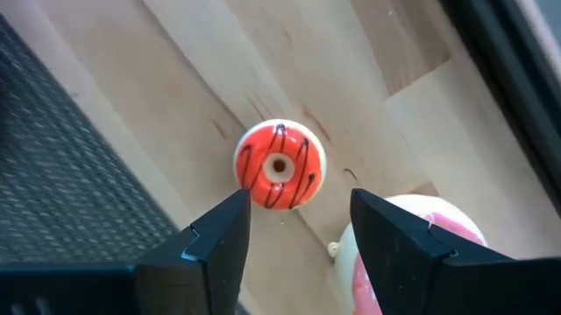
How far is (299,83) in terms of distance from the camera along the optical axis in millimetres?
164

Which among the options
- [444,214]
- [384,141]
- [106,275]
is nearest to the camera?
[106,275]

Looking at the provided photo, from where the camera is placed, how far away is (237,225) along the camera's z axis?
0.08 metres

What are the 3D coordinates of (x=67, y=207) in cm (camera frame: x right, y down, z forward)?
(-13.2, 3.1, 17.6)

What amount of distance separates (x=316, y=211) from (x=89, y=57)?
0.16 metres

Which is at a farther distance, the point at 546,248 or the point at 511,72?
the point at 546,248

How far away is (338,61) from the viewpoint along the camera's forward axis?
0.532 ft

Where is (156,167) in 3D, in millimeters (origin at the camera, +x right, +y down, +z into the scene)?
(-74, 6, 172)

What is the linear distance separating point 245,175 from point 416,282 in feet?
0.34

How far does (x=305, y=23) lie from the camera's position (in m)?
0.16

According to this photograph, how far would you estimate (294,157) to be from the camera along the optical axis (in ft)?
0.50

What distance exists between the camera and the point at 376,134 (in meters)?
0.17

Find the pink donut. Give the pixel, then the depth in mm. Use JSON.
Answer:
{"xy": [364, 293], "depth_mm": 151}

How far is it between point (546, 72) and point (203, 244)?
0.622 ft

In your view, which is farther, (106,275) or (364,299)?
(364,299)

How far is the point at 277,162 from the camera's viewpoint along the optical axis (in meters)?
0.15

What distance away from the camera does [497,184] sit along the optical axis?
170 millimetres

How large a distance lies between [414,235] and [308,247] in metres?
0.12
